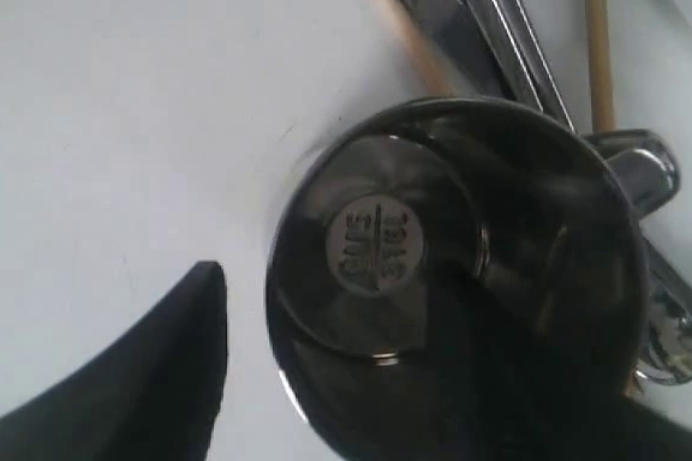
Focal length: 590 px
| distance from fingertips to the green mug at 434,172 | Green mug not visible |
